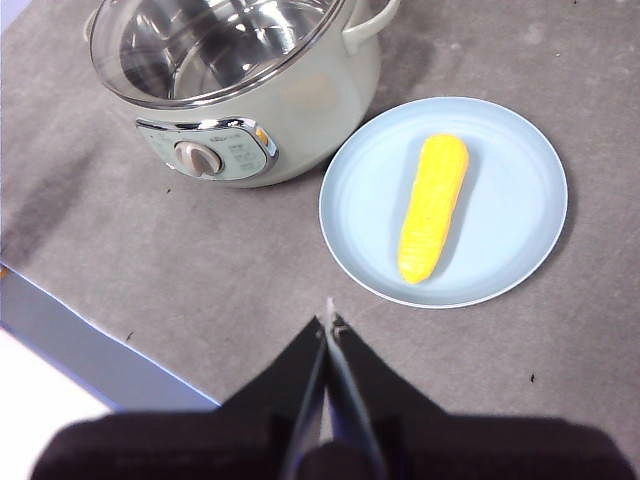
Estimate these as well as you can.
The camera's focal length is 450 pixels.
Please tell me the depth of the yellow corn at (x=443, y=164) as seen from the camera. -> 36.8 cm.
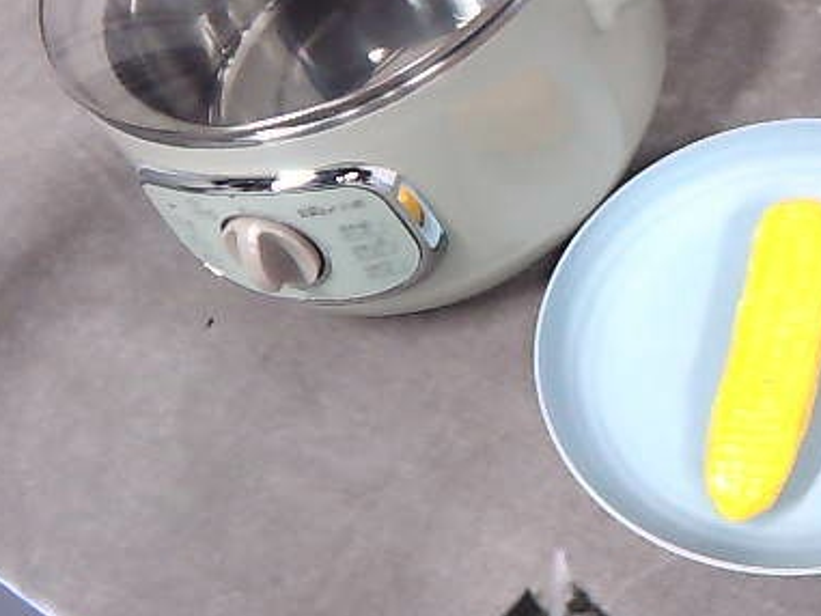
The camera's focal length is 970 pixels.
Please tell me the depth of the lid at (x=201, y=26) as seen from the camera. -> 45.3 cm.
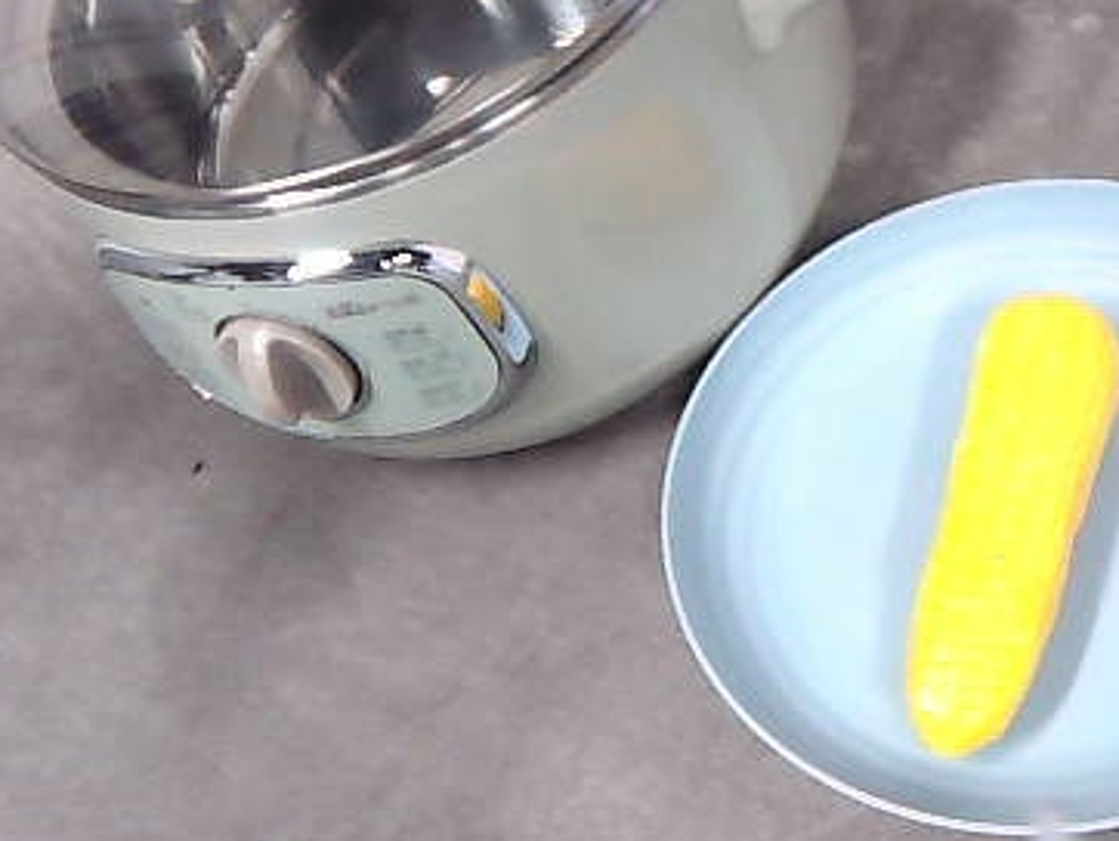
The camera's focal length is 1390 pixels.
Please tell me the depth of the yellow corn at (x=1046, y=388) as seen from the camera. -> 36.8 cm.
